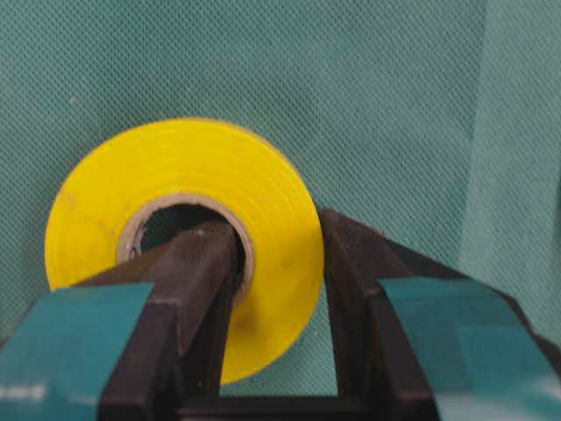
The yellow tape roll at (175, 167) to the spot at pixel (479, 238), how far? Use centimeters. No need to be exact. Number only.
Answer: 9
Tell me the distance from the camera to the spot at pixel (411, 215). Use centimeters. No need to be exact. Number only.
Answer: 16
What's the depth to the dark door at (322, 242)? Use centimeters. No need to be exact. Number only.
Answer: dark door not found
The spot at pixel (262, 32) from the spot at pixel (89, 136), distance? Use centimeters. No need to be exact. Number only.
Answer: 5
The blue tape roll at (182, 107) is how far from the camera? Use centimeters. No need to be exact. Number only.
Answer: blue tape roll not found
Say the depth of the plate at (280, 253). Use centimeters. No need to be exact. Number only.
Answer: not in frame
